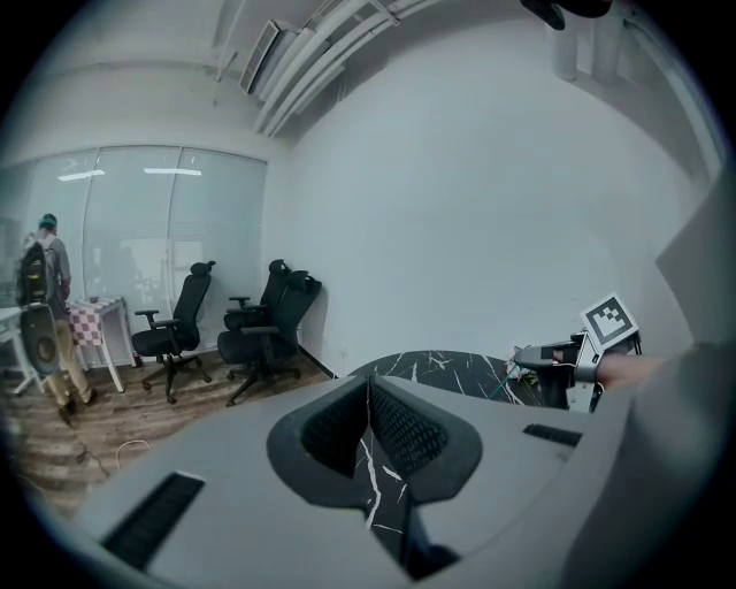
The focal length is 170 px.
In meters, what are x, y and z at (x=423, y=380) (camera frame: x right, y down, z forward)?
(0.179, 0.281, 0.508)

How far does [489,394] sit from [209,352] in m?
2.649

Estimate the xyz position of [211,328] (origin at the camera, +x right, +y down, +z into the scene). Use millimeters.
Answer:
(-1899, 438, 1675)

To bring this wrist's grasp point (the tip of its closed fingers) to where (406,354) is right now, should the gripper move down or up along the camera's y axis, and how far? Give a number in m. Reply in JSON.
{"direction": "down", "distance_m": 0.198}

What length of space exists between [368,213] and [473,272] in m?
0.723

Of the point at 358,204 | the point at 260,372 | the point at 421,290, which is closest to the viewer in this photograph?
the point at 421,290

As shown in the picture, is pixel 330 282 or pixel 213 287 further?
pixel 213 287

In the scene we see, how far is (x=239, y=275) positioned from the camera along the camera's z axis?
1.859 meters

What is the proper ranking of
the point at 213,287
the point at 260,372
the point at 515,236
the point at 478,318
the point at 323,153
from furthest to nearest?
the point at 213,287 → the point at 323,153 → the point at 260,372 → the point at 478,318 → the point at 515,236

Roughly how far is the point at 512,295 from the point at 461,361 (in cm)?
33.2

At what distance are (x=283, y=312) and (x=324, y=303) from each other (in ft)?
1.311

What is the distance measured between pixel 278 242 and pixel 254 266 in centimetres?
44.5

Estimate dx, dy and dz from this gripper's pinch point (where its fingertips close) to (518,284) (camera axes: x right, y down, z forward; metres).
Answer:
(0.575, -0.083, 0.444)

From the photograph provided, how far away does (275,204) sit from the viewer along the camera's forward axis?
1.995 m

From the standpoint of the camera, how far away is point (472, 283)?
0.683 m

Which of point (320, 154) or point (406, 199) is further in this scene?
point (320, 154)

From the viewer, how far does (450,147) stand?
66.2 centimetres

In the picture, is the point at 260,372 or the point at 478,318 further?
the point at 260,372

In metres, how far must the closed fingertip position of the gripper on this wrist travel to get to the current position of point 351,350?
1.245

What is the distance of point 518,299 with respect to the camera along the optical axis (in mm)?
556

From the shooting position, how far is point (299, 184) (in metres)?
1.715

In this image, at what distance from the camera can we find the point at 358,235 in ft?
3.747

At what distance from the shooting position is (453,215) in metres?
0.709

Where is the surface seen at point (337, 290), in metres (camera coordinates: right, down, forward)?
(-0.234, -0.015, 1.343)

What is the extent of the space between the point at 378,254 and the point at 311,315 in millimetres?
1009

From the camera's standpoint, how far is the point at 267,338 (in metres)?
1.060

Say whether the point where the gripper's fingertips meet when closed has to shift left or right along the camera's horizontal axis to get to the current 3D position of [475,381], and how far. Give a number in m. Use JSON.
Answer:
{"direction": "right", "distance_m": 0.348}
